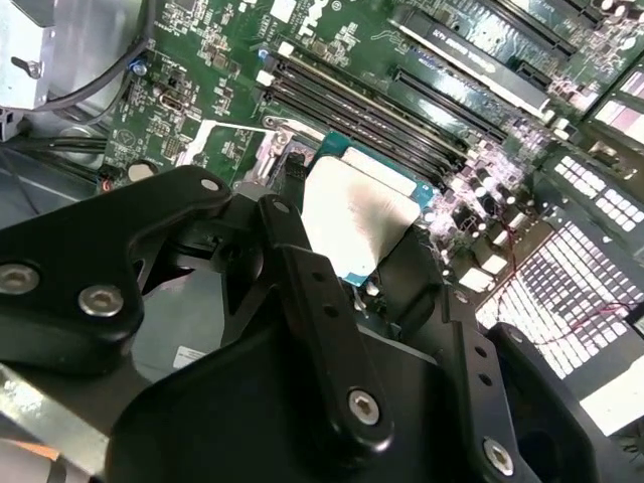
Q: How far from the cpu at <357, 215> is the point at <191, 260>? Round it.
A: 6cm
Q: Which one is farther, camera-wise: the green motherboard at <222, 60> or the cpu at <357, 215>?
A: the green motherboard
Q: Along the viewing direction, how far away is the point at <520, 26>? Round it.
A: 24cm
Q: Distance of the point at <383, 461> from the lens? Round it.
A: 6cm
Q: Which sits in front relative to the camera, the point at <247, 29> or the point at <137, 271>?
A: the point at <137, 271>
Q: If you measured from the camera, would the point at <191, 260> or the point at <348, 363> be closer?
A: the point at <348, 363>
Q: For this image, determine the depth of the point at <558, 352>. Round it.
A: 24cm
